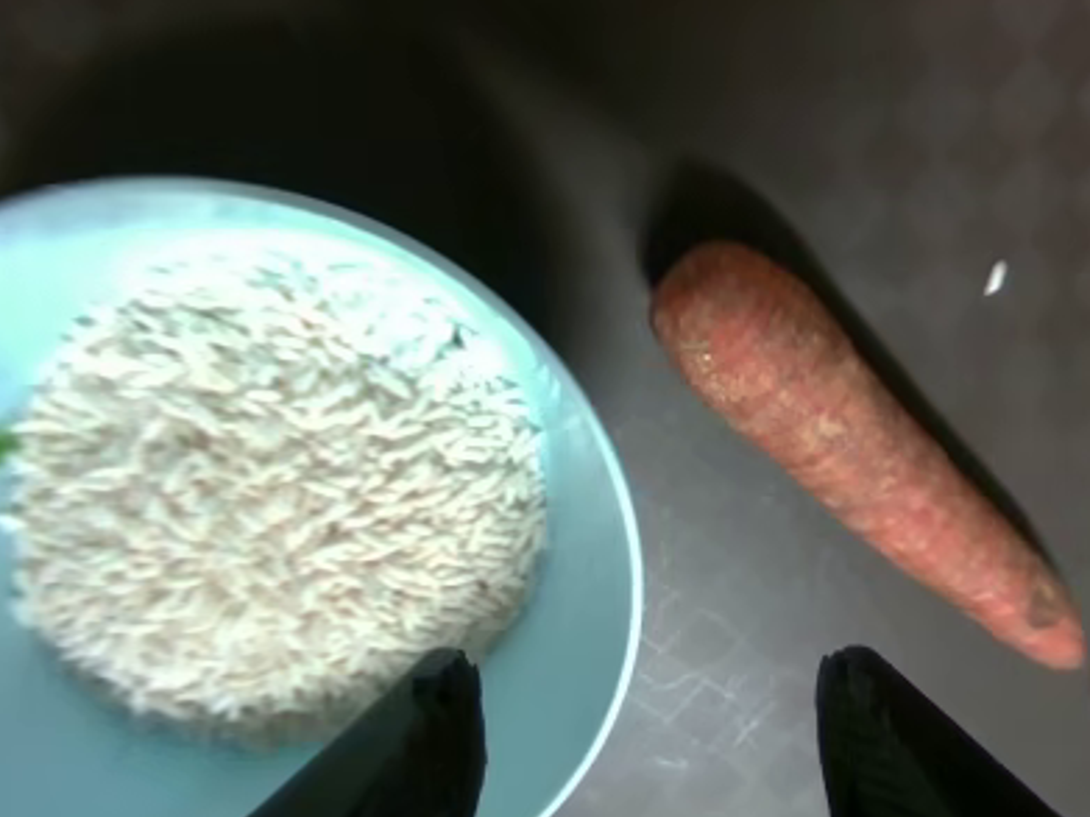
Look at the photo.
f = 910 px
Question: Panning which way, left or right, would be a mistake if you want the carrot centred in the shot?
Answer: left

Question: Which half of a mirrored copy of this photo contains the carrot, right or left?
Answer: left

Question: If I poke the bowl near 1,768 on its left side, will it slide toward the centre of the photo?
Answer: yes

